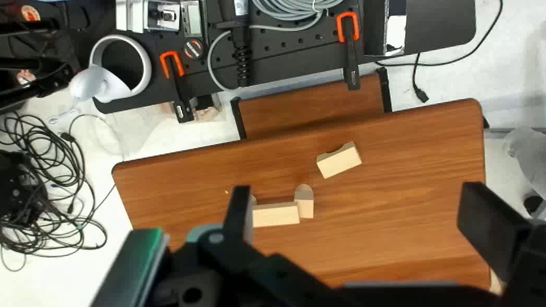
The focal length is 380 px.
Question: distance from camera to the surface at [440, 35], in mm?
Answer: I'd say 536 millimeters.

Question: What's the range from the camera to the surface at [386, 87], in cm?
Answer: Depth: 130.8 centimeters.

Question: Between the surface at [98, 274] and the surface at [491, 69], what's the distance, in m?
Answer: It's about 1.992 meters.

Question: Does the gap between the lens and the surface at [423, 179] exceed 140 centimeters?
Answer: No

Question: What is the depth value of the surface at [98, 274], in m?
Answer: About 1.992 meters.

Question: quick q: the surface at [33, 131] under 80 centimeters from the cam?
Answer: No

